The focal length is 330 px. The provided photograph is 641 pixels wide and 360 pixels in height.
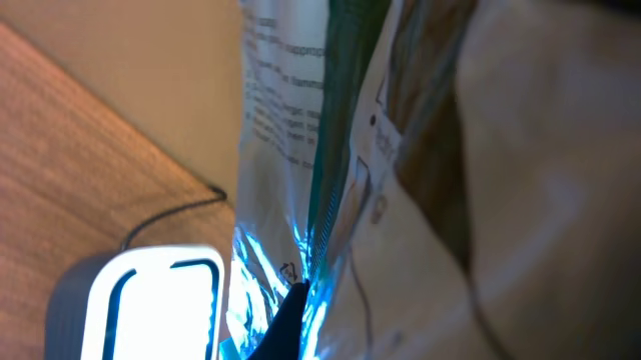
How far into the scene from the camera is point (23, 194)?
216mm

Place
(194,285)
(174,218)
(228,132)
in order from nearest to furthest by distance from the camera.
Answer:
(194,285), (228,132), (174,218)

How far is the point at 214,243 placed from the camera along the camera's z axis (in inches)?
13.42

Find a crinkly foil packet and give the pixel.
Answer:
(285, 120)

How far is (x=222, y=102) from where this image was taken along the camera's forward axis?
263 mm

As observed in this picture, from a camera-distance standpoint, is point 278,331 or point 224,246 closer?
point 278,331

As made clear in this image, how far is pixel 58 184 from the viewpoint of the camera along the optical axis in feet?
0.772

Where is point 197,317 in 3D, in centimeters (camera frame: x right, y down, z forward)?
(-7.9, 9.2, 21.4)

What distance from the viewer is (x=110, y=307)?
0.169 meters

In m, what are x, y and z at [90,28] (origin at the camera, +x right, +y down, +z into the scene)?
(-0.165, -0.110, 0.234)

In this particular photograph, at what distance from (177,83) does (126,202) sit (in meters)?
0.110

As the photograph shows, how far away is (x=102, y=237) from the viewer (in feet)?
0.820

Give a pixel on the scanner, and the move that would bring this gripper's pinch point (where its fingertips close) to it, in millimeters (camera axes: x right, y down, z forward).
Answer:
(151, 301), offset (-96, 36, 92)

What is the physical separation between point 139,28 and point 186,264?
16.9 cm

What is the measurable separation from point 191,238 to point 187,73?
158 millimetres

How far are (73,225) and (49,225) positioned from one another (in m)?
0.014

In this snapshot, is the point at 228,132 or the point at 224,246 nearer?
the point at 228,132

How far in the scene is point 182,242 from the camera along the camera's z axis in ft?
1.011

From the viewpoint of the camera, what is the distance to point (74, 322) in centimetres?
16.5
